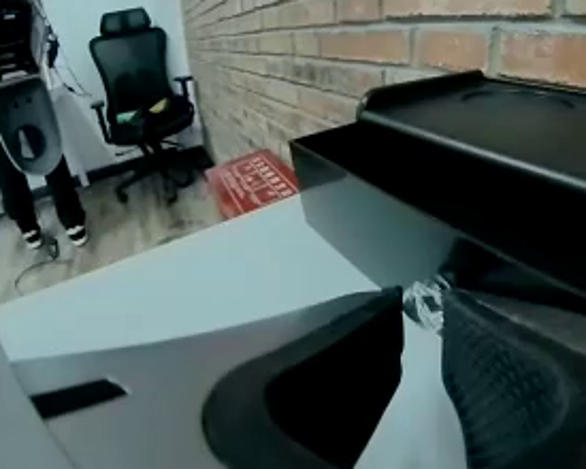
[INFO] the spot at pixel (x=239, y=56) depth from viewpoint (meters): 1.000
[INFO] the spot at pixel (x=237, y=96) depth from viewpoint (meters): 1.186
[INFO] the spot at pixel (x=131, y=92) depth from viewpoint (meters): 2.093
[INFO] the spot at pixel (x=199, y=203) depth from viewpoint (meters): 2.047
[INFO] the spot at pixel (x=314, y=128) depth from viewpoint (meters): 0.668
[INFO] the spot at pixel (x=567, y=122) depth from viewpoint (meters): 0.114
